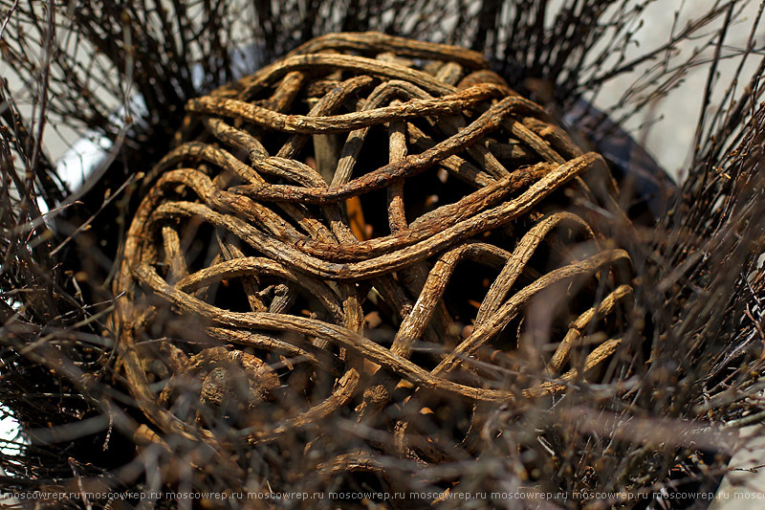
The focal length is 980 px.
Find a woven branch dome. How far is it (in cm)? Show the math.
Position in the image: (371, 255)
Edge pixels: (115, 286), (627, 225)
Size in the image = sqrt((627 - 115)^2 + (286 - 225)^2) = 516 px
Real size: about 31.0 cm
Depth = focal length * real size / size in the image = 980 * 31.0 / 516 = 58.9 cm
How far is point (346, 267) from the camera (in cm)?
55.4
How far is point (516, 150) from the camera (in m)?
0.612
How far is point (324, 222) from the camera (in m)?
0.580
